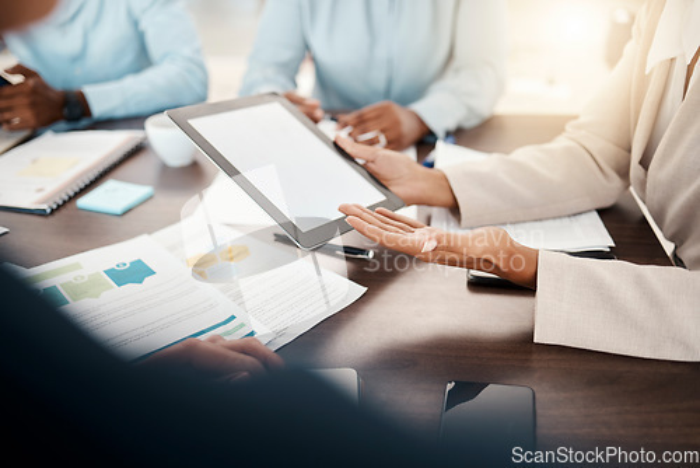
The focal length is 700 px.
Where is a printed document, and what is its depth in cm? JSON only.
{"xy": [529, 230], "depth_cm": 80.9}
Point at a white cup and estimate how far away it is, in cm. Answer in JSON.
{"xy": [170, 140], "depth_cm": 95.9}
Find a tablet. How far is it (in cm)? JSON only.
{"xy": [284, 164], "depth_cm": 74.1}
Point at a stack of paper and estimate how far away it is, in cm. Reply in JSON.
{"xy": [136, 297], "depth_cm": 69.6}
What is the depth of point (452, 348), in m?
0.64
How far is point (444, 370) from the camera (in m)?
0.61
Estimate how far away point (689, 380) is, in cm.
60.0
